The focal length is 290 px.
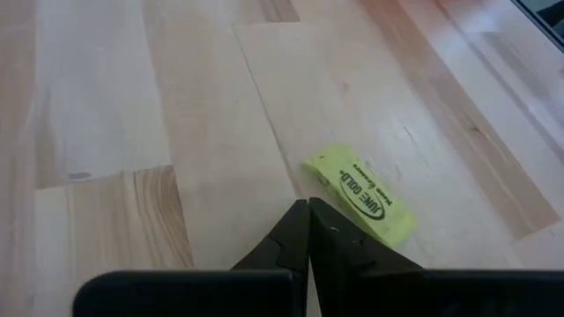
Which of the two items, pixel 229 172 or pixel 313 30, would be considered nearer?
pixel 229 172

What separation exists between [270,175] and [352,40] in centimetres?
10.2

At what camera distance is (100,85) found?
11.0 cm

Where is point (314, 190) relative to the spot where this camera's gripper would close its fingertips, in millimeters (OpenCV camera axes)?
(2, -8, 1)

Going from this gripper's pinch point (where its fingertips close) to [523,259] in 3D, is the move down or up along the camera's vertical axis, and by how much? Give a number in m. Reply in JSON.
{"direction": "down", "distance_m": 0.023}

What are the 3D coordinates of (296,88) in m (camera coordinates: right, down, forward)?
(0.006, -0.034, 0.133)

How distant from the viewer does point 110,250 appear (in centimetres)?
8.4

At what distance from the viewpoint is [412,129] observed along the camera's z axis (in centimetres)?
14.1

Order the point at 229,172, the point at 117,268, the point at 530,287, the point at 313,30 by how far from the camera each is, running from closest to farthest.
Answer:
1. the point at 530,287
2. the point at 117,268
3. the point at 229,172
4. the point at 313,30

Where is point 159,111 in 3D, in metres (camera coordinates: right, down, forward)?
(-0.048, -0.020, 0.111)

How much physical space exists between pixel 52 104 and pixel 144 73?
0.034m

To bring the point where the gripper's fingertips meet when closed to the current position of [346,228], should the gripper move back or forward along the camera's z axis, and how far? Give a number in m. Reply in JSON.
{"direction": "back", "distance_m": 0.031}

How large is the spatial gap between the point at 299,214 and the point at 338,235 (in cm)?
1.8

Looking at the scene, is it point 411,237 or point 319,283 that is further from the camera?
point 411,237

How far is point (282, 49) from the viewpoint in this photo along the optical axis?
0.143 metres

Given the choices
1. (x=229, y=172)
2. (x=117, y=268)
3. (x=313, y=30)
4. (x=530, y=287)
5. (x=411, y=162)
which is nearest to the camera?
(x=530, y=287)

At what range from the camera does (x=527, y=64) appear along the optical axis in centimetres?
20.4

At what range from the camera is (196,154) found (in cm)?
10.5

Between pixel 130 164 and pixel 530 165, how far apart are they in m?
0.195

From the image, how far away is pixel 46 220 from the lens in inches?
3.33

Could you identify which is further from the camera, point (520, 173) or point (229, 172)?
point (520, 173)

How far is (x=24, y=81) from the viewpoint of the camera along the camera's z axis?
103 millimetres

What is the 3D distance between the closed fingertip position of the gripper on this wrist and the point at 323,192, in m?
0.009

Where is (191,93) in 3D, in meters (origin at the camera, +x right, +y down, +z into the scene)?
(-0.038, -0.028, 0.119)

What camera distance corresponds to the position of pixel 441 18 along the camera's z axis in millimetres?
203

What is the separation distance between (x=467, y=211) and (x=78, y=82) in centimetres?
17.0

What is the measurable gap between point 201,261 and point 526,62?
255 mm
